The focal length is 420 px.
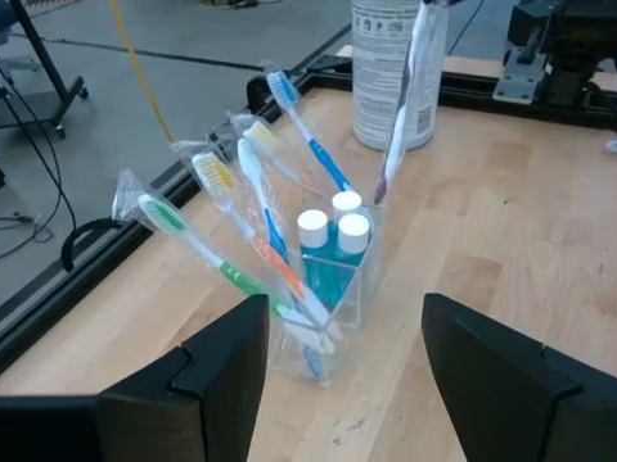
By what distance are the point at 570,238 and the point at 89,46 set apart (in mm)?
4160

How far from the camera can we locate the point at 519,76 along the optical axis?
598 millimetres

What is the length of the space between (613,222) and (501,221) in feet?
0.34

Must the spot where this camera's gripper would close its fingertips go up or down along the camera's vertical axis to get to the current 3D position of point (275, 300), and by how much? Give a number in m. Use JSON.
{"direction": "down", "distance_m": 0.030}

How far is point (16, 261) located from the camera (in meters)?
1.68

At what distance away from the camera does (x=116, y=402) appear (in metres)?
0.04

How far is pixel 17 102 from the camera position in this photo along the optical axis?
253.6 cm

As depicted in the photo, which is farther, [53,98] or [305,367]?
[53,98]

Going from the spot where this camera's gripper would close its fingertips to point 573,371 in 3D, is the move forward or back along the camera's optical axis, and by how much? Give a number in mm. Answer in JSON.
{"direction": "back", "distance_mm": 44}

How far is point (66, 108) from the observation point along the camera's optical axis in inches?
97.51

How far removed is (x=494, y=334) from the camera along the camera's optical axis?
8.0 centimetres

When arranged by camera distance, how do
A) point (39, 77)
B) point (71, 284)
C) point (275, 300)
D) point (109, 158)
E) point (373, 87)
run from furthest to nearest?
point (39, 77)
point (109, 158)
point (373, 87)
point (71, 284)
point (275, 300)

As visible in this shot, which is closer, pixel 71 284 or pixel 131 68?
pixel 71 284

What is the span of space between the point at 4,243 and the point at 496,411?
2.17m

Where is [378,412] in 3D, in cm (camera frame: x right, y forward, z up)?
(5.0, 29.4, -12.9)

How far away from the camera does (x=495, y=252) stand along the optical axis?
39.5 centimetres

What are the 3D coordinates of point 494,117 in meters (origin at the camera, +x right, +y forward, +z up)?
(0.254, 0.570, 0.155)

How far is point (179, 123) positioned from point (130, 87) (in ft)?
2.43

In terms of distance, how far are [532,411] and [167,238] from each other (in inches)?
16.86

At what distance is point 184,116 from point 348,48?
1.91 meters

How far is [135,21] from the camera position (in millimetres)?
3986

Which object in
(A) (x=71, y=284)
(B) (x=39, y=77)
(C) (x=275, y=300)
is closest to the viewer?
(C) (x=275, y=300)

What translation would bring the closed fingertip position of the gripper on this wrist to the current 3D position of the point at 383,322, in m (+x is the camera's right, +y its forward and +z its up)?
(0.054, 0.240, -0.057)

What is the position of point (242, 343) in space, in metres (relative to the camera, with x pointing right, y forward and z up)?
(-0.012, 0.078, -0.021)

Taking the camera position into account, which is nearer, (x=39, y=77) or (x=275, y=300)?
(x=275, y=300)

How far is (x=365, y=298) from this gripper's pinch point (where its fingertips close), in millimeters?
254

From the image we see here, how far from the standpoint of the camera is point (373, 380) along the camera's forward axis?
313 mm
